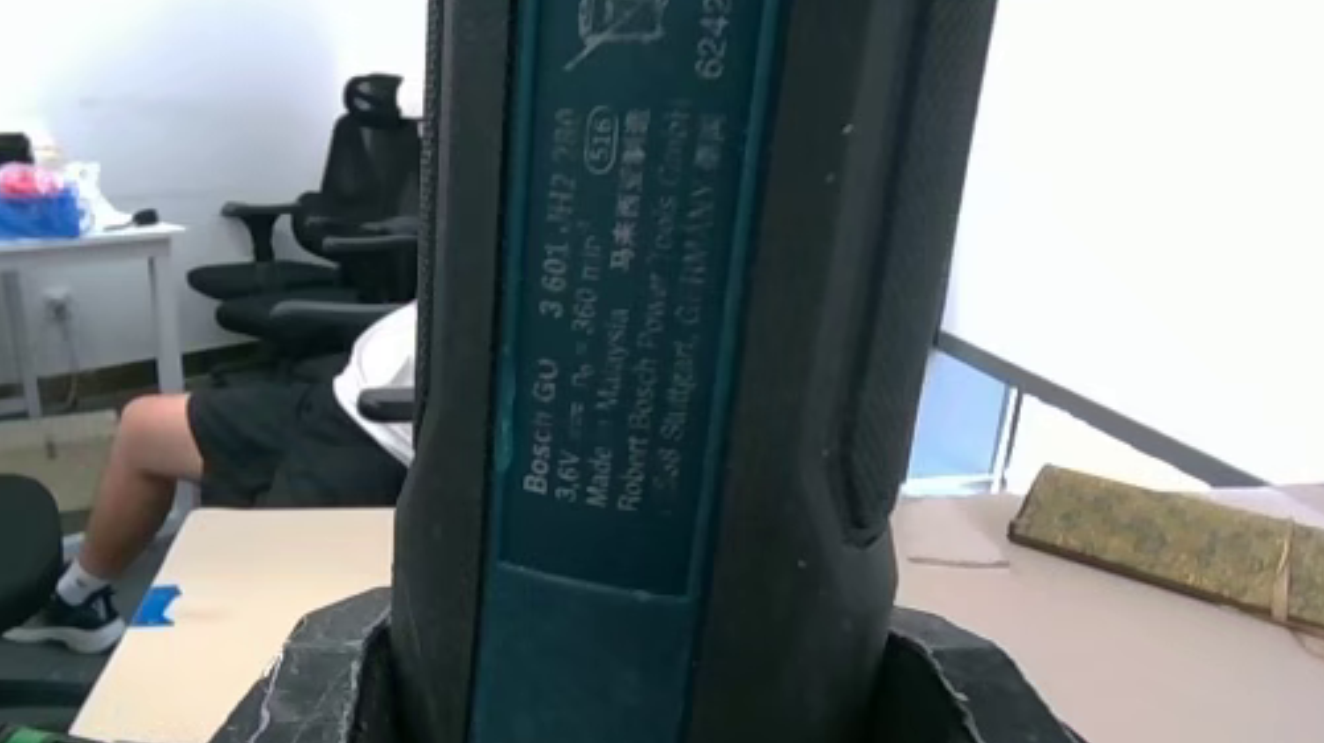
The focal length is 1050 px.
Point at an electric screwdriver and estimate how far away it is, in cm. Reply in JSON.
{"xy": [706, 80], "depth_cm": 5.7}
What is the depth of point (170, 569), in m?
0.555
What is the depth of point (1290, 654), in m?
0.513
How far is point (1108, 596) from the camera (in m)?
0.565
